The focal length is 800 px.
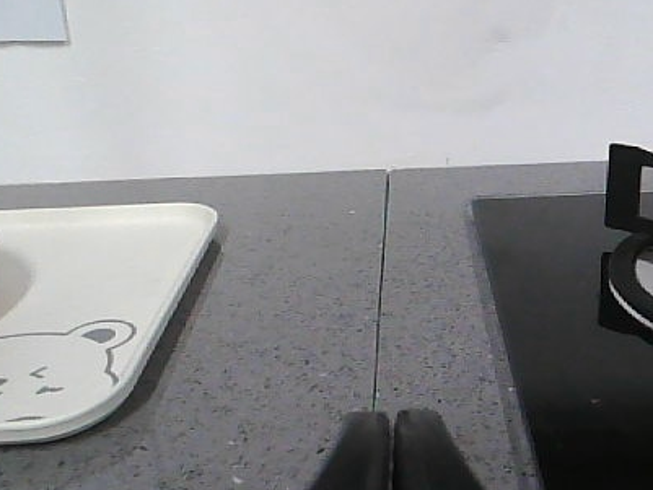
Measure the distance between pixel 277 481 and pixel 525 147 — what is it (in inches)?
17.13

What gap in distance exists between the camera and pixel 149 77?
66.4 cm

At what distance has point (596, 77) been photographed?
633 millimetres

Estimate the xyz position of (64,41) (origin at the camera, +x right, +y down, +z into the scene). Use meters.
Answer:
(-0.202, -0.158, 0.659)

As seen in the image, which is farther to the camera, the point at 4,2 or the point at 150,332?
the point at 4,2

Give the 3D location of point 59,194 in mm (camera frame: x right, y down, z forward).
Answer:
(-211, -40, 669)

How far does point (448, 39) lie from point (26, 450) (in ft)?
1.44

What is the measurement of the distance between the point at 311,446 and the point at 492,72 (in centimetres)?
40.9

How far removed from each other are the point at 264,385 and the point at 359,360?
0.150 feet

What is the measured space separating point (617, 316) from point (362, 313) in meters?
0.13

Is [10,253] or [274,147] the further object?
[274,147]

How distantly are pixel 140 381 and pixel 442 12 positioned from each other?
386mm

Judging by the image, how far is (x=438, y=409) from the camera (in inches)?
13.23

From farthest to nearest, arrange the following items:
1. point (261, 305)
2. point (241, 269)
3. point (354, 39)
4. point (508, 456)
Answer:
point (354, 39) > point (241, 269) > point (261, 305) > point (508, 456)

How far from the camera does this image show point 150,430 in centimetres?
34.3

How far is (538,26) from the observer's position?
62.3cm

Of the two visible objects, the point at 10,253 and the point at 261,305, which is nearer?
the point at 261,305

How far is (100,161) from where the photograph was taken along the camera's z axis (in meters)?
0.69

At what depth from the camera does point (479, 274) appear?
462mm

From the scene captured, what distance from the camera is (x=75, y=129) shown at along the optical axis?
686 millimetres

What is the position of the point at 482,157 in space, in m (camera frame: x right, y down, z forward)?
(0.130, -0.073, 0.665)

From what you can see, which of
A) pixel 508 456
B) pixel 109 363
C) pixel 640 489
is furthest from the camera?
pixel 109 363

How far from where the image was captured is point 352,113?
0.66 metres
